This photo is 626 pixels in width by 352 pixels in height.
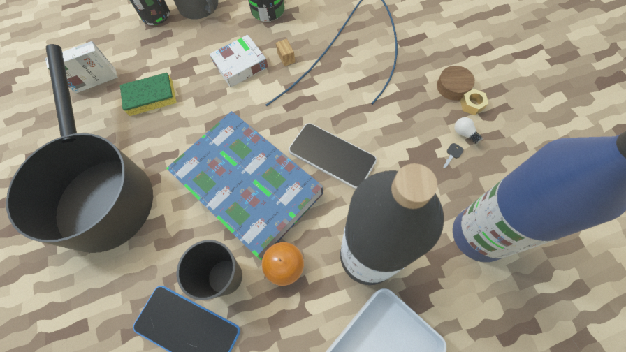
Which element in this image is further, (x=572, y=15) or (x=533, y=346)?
(x=572, y=15)

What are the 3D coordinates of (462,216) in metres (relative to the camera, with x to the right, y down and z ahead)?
(0.224, 0.060, 0.510)

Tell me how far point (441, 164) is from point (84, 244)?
0.575 metres

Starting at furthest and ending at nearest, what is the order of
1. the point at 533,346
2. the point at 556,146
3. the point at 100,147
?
the point at 100,147 > the point at 533,346 > the point at 556,146

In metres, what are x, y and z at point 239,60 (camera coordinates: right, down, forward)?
(-0.141, -0.224, 0.660)

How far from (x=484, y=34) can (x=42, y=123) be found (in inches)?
35.03

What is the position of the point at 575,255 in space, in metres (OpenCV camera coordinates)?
(0.402, 0.121, 0.522)

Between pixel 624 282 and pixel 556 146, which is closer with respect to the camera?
pixel 556 146

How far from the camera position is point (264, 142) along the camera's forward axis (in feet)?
1.898

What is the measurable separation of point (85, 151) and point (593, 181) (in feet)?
2.234

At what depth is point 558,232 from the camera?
34.8 cm

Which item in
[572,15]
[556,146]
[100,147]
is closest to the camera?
[556,146]

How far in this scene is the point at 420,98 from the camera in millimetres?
642

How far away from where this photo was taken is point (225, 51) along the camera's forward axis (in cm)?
67.0

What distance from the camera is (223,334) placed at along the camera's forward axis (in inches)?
19.29

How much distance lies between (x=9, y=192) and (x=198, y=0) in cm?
48.5

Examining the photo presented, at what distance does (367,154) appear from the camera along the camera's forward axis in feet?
1.945

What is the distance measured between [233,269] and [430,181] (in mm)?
296

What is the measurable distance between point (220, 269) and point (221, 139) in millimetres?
215

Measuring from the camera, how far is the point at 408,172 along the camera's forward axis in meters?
0.250

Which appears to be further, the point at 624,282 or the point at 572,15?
the point at 572,15

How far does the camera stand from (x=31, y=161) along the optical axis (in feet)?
1.706

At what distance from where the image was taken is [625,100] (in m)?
0.624
